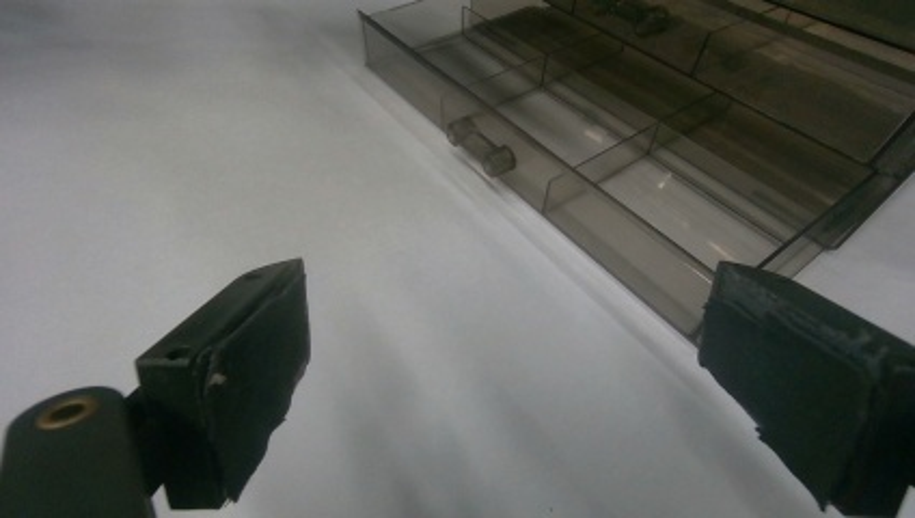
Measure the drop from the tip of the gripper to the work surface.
45 millimetres
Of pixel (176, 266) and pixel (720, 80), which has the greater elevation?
pixel (720, 80)
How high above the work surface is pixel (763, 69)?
49 millimetres
